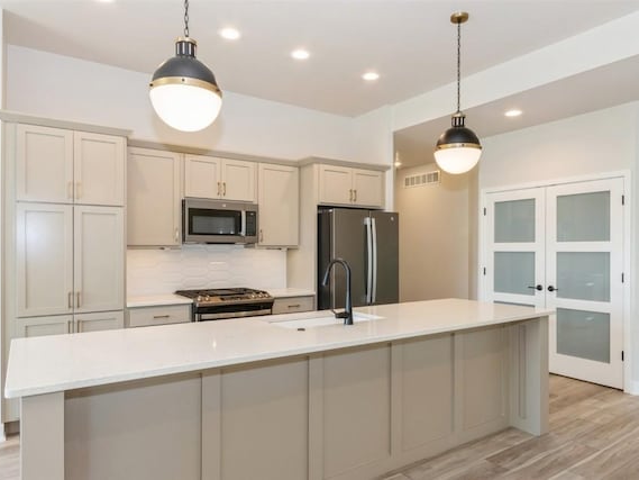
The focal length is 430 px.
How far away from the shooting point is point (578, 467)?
8.73 ft

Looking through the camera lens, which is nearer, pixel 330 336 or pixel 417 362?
pixel 330 336

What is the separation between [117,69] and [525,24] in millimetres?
3550

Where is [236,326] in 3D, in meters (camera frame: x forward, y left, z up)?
(2.42, 0.47, -0.49)

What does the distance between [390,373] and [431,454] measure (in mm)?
678

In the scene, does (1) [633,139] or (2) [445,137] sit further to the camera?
(1) [633,139]

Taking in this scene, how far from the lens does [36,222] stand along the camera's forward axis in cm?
322

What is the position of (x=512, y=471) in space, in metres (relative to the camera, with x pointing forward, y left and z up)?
(2.61, -1.18, -1.42)

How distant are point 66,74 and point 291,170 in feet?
7.42

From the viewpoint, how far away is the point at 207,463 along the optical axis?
198 cm

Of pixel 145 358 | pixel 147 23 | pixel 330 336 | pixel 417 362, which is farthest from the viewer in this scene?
pixel 147 23

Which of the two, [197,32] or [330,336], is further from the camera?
[197,32]

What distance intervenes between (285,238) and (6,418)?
110 inches

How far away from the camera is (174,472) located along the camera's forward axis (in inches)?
75.5

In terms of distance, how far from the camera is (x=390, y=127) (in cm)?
500

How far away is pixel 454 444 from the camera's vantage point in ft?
9.47

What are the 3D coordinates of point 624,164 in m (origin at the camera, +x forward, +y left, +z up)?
(4.08, -2.94, 0.72)

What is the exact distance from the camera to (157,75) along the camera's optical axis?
6.38ft

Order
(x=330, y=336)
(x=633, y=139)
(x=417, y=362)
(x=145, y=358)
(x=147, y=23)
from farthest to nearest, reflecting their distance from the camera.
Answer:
(x=633, y=139), (x=147, y=23), (x=417, y=362), (x=330, y=336), (x=145, y=358)

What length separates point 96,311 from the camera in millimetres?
3434

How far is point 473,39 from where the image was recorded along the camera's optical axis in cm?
338

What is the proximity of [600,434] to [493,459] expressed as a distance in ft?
3.36

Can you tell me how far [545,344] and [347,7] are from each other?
111 inches
